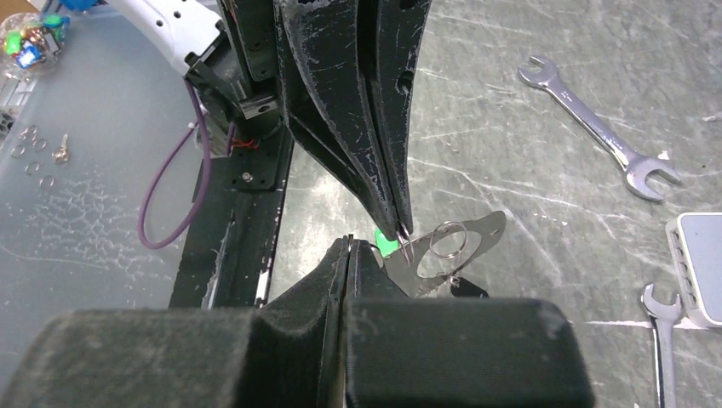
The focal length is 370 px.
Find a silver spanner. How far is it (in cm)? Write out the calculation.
Pixel: (638, 165)
Edge pixels: (527, 69), (647, 175)
Size in the image = √((647 − 527)² + (175 − 69)²) = 160 px
Actual size ≈ 18.6 cm
Distance = focal length × actual size ÷ size in the image = 370 × 18.6 ÷ 160 = 43.0 cm
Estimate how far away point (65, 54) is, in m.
0.66
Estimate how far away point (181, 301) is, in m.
0.43
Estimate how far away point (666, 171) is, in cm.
38.4
